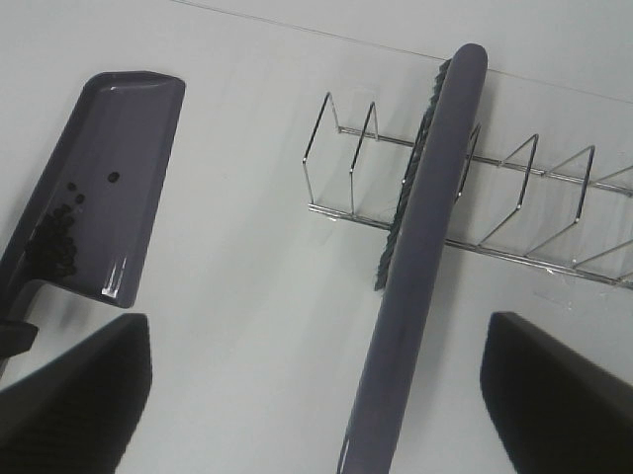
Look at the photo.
Measured in 3D, the distance from the spot at pixel (15, 158) to the spot at pixel (482, 61) is 17.2 inches.
In this photo, of the spot at pixel (589, 34) and the spot at pixel (555, 376), the one closer to the camera is the spot at pixel (555, 376).
Of the spot at pixel (550, 388) and the spot at pixel (176, 411), the one with the larger depth is the spot at pixel (176, 411).
